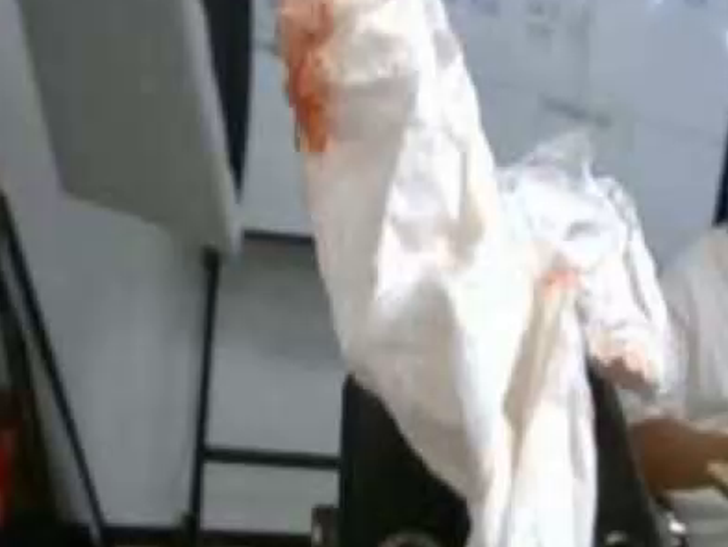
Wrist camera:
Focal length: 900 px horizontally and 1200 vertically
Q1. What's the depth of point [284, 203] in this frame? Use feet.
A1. 8.5 feet.

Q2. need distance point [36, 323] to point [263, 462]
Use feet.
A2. 2.4 feet.

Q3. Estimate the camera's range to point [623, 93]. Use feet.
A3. 9.0 feet.

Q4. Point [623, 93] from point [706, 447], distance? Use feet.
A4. 4.2 feet.

